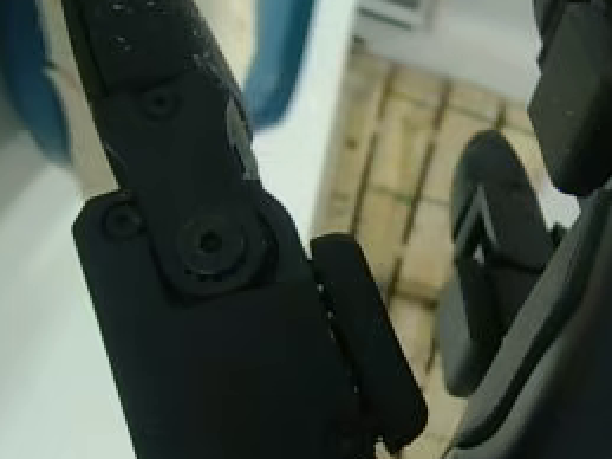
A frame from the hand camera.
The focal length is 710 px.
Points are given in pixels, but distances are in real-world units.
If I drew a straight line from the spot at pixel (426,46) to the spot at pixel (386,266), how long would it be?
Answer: about 115.5 centimetres
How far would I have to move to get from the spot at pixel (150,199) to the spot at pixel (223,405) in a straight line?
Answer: about 2.4 centimetres
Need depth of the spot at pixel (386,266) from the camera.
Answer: about 364.9 centimetres
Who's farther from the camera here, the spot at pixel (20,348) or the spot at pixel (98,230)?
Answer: the spot at pixel (20,348)
